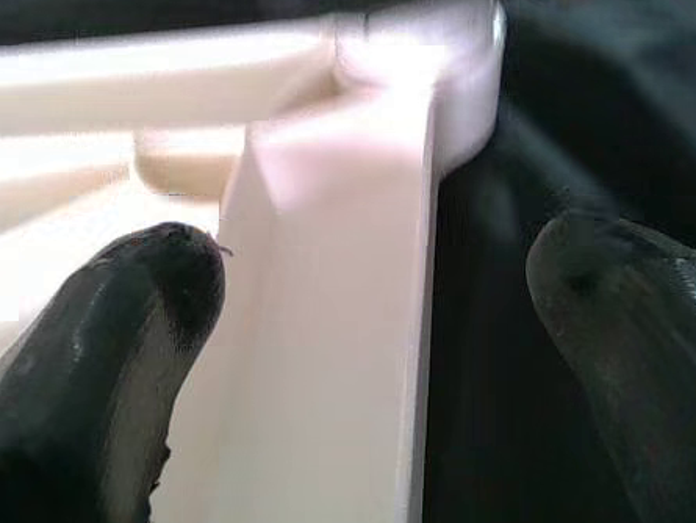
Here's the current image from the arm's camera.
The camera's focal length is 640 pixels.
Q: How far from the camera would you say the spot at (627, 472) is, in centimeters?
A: 7.8 centimeters
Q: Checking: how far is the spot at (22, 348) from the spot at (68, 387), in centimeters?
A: 0.9 centimeters
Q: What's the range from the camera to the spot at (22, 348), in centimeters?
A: 6.5 centimeters
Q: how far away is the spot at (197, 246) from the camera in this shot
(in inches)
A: 3.6 inches
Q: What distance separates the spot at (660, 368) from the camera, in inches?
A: 2.8 inches
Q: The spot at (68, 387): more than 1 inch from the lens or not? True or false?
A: true
